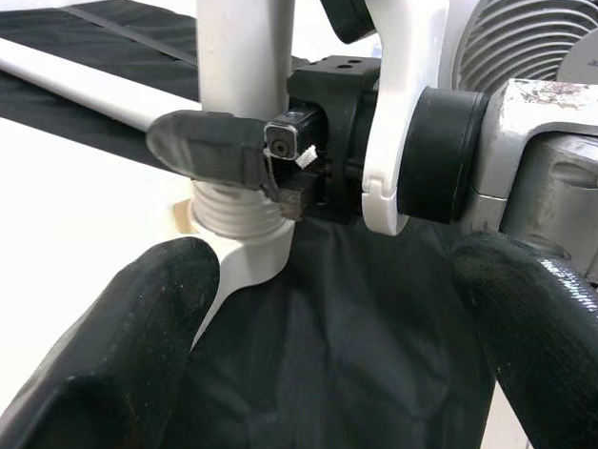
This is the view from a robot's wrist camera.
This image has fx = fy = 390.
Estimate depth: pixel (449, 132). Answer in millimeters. 110
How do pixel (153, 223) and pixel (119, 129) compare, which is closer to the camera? pixel (153, 223)
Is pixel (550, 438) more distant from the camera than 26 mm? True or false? True.
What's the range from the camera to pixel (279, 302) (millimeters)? 200
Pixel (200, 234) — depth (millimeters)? 186
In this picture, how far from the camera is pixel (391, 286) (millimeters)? 216
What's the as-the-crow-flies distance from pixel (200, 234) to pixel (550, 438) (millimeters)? 154
